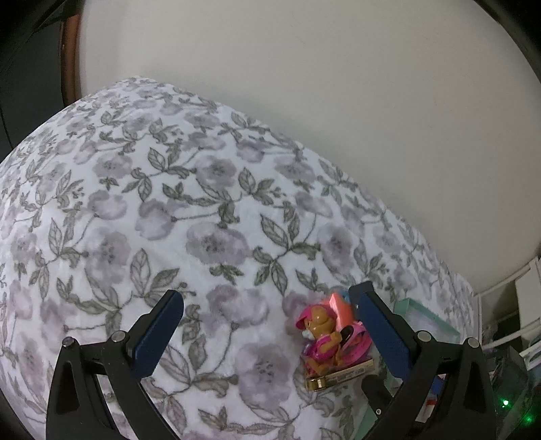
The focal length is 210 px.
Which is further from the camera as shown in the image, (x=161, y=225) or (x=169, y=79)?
(x=169, y=79)

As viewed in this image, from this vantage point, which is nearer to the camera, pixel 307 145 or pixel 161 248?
pixel 161 248

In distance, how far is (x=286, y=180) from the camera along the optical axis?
0.333 m

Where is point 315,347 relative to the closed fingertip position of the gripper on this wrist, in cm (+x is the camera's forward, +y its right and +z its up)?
(5.4, 4.7, -8.2)

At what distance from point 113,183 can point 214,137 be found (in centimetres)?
19.2

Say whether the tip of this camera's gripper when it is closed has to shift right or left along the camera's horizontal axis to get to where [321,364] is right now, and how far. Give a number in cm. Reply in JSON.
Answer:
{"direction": "right", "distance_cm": 5.3}

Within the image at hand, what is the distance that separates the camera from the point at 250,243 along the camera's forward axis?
0.833ft

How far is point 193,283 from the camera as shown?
0.679 ft

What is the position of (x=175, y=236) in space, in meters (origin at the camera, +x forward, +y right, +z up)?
(0.226, -0.109, -0.004)

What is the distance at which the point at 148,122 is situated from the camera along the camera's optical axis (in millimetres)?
309

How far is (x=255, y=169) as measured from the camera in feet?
1.063

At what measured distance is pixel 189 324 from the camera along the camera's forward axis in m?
0.184

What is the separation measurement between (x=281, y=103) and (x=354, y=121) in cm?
15.6

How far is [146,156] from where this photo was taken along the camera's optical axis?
0.883 ft

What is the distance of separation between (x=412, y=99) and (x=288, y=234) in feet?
1.145

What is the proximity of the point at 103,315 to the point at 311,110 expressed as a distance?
18.72 inches

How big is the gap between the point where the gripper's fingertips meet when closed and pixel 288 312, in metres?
0.112

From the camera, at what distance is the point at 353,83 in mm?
295

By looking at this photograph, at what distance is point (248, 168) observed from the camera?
12.60 inches

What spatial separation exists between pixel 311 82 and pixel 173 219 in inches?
14.06

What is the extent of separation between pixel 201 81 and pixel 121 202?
386 mm

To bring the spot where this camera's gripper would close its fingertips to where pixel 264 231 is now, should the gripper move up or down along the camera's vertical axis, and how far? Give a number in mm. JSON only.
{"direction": "up", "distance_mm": 37}

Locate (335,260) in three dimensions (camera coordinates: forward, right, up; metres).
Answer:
(0.283, 0.094, -0.039)

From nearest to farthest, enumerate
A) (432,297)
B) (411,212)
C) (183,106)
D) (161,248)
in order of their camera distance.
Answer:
(161,248)
(432,297)
(183,106)
(411,212)

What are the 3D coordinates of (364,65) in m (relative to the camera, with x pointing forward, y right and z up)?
(0.260, 0.175, 0.308)

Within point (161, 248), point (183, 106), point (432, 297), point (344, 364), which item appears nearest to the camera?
point (344, 364)

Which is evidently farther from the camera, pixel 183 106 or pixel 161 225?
pixel 183 106
